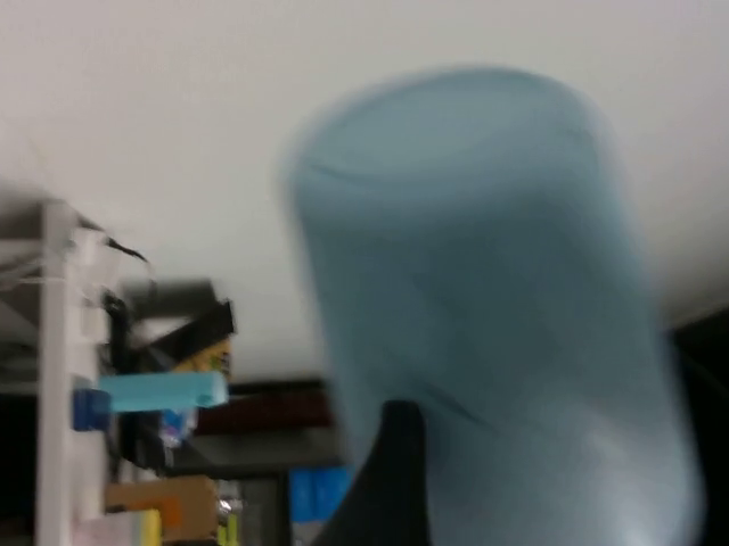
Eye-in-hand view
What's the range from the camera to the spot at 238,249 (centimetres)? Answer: 84.1 cm.
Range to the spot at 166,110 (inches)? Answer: 23.4 in.
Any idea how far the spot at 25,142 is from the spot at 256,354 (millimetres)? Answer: 658 mm.
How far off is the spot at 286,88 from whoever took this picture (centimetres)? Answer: 58.4 cm.
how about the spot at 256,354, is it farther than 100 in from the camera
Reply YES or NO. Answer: NO.
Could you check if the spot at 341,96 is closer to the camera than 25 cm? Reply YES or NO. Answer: NO.
